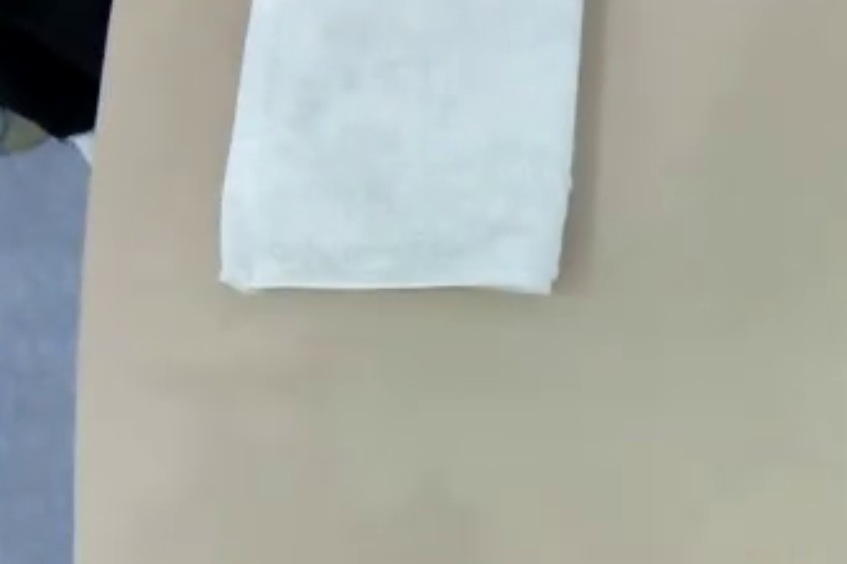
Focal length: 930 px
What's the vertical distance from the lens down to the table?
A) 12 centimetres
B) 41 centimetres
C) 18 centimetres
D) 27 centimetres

B

